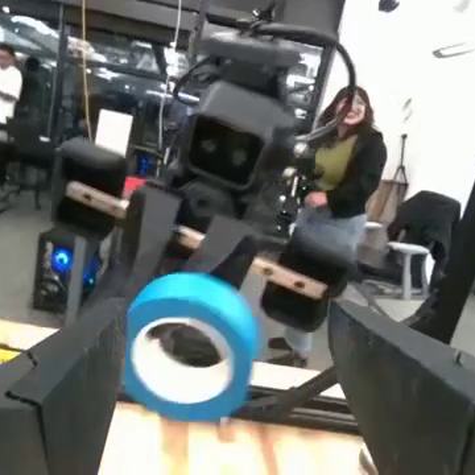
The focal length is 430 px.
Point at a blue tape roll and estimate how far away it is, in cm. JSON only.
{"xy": [190, 393], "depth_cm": 18.8}
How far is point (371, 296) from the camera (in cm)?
293.1
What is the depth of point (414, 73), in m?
4.00
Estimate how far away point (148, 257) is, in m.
0.22
